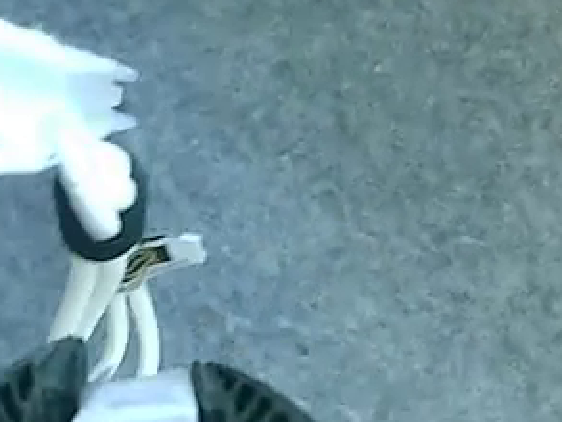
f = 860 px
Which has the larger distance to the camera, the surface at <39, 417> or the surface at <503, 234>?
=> The surface at <503, 234>, by depth.
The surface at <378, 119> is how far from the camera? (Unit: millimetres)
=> Looks like 330 mm.
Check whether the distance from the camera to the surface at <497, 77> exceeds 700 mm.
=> No.
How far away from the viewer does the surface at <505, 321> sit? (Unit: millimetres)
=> It's roughly 320 mm from the lens.
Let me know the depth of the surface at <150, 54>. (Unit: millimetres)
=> The depth is 321 mm.
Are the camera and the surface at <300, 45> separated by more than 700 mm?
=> No.
